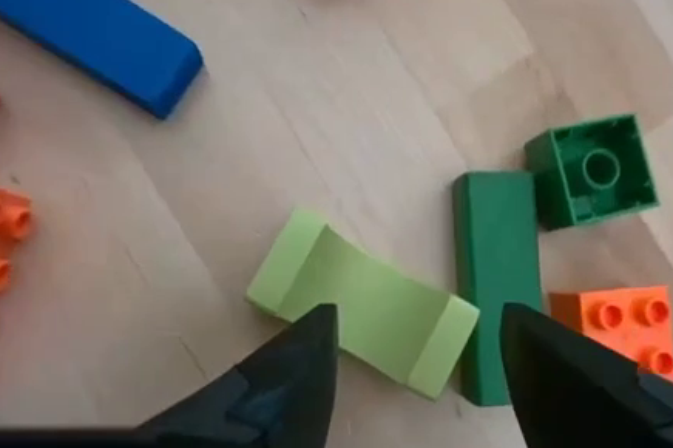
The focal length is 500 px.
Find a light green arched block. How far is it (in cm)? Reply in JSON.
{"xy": [365, 306], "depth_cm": 15.8}
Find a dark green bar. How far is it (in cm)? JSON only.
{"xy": [493, 281], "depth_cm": 16.0}
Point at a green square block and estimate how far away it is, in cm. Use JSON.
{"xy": [593, 170], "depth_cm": 16.7}
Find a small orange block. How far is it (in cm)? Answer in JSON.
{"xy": [618, 329], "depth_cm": 15.6}
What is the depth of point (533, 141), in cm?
16.8
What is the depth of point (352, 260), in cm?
15.8
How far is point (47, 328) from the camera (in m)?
0.15
